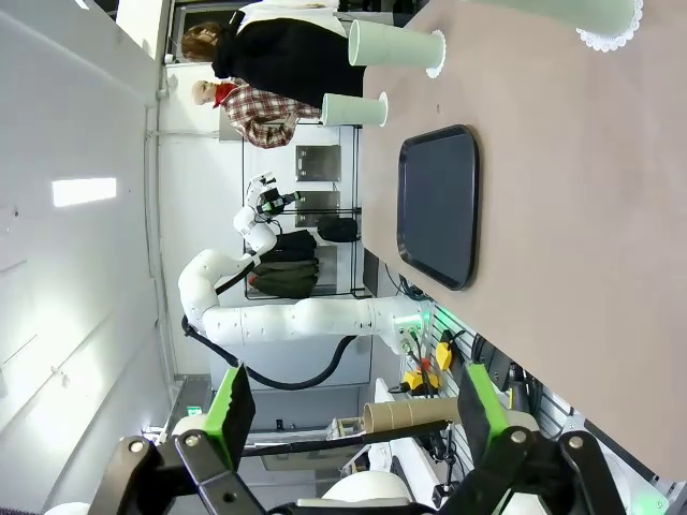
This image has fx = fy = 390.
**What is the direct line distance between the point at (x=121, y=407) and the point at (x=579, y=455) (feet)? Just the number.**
12.7

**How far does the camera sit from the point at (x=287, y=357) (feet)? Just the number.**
15.6

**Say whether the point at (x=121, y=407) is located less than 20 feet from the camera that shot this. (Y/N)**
Y

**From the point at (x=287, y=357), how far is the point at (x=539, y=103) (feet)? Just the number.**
15.4

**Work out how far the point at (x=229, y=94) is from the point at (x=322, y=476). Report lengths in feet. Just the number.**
11.4

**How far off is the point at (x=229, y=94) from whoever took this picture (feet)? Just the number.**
7.2

